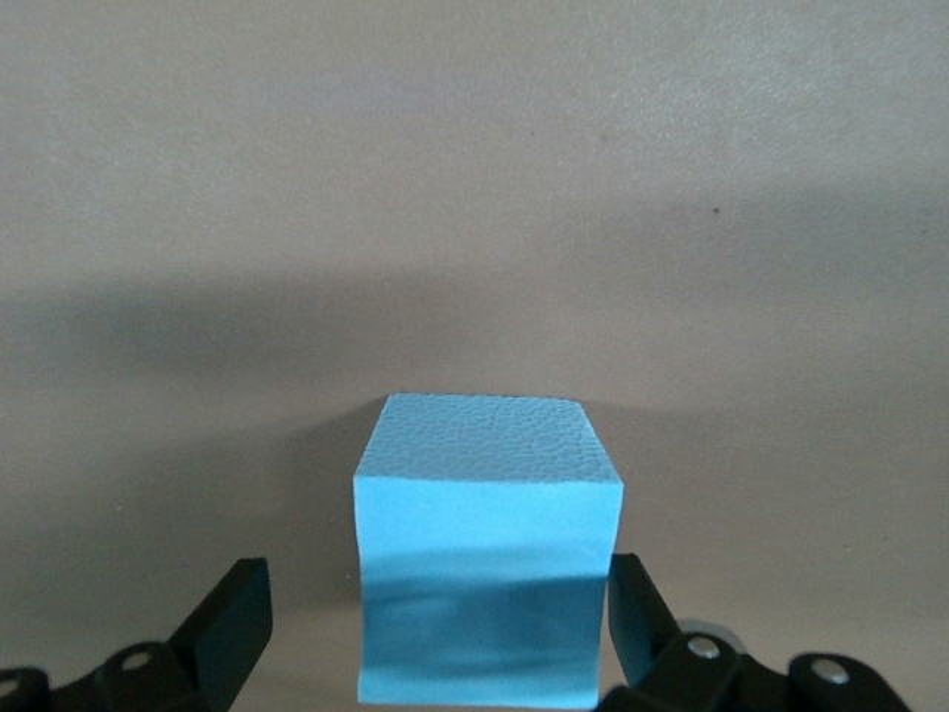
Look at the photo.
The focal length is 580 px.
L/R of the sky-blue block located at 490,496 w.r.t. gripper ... right
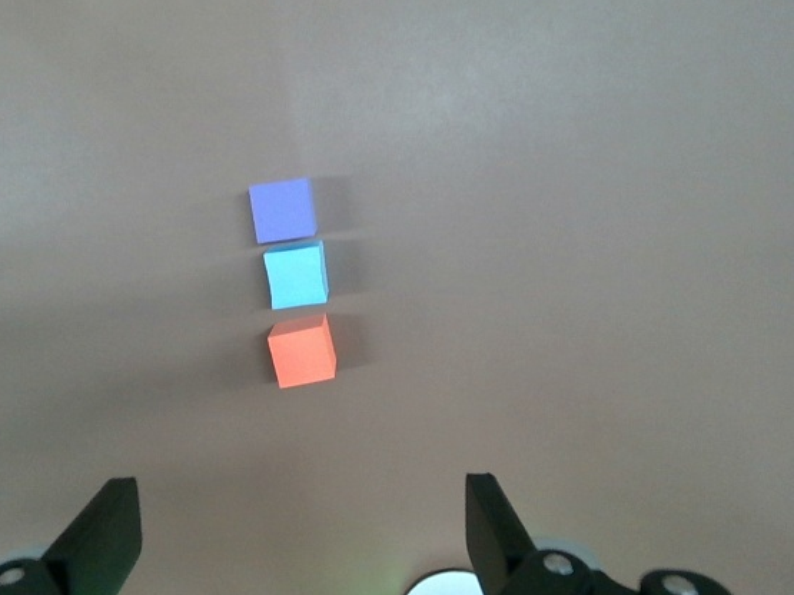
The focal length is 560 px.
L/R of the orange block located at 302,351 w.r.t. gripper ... left
